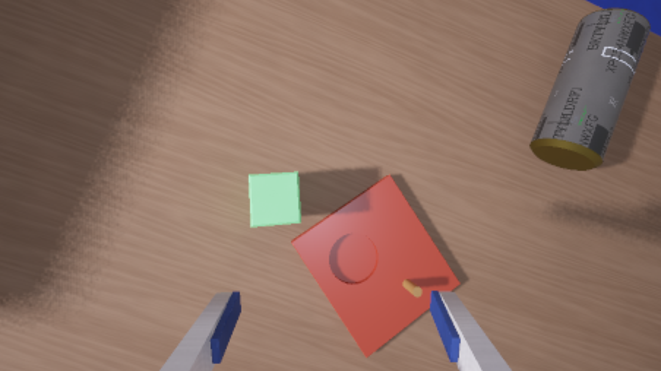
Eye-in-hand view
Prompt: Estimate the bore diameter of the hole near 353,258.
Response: approx. 39 millimetres

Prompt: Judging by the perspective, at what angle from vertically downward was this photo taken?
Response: approx. 8°

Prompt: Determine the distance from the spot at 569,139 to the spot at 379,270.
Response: approx. 179 millimetres

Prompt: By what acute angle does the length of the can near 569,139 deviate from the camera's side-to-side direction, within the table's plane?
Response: approx. 64°

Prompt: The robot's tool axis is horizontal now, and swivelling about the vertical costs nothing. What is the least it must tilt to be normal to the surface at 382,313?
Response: approx. 90°

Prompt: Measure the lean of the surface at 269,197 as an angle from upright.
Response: approx. 90°

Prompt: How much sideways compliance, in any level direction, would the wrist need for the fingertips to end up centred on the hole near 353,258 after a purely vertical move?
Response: approx. 42 millimetres

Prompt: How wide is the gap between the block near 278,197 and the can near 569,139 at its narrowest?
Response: approx. 200 millimetres

